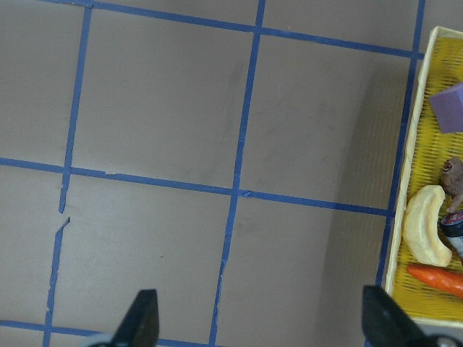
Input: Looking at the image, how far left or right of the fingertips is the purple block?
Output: 27.5 centimetres right
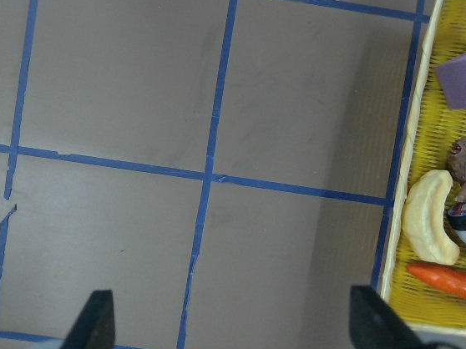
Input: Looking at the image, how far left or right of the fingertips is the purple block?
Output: 28.0 centimetres right
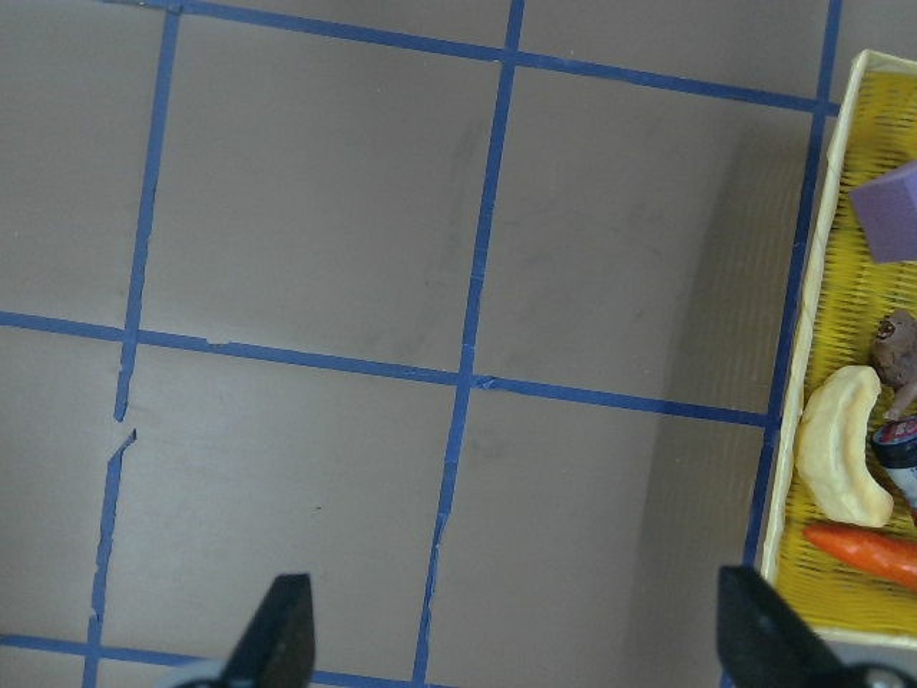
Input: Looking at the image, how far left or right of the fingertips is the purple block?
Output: 27.4 centimetres right
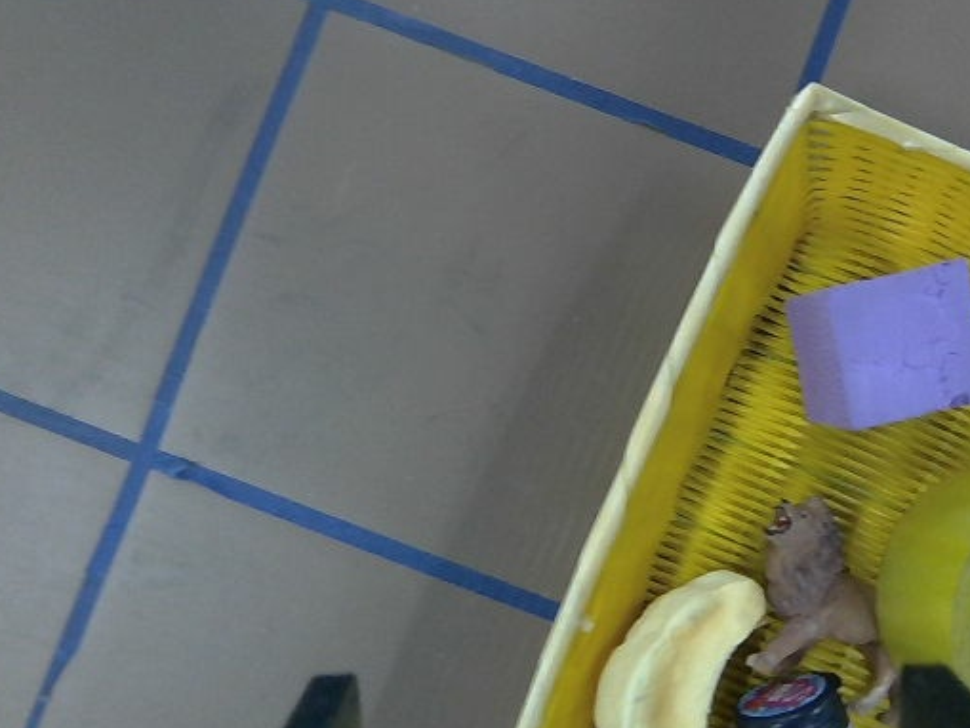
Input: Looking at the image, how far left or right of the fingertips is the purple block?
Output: 11.8 centimetres right
